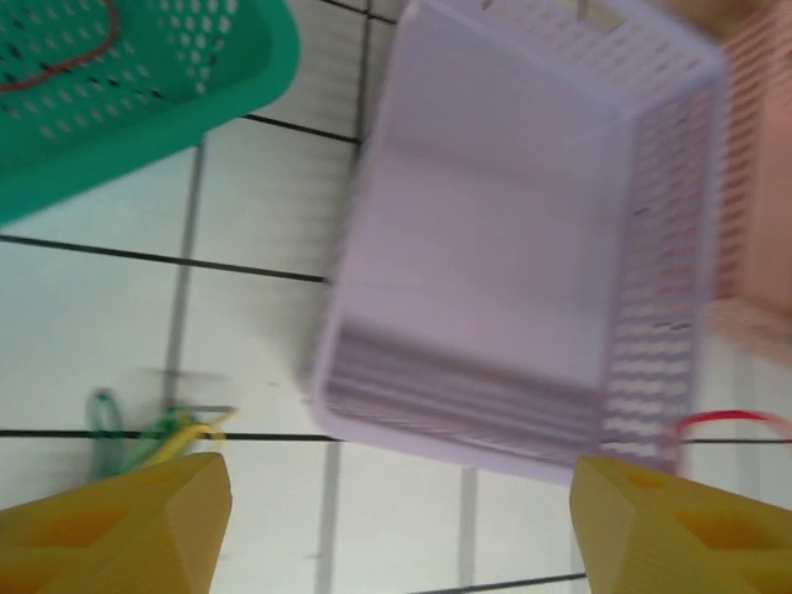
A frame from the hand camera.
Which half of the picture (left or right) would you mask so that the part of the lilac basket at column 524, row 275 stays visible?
left

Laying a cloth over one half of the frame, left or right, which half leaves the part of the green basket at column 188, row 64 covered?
left

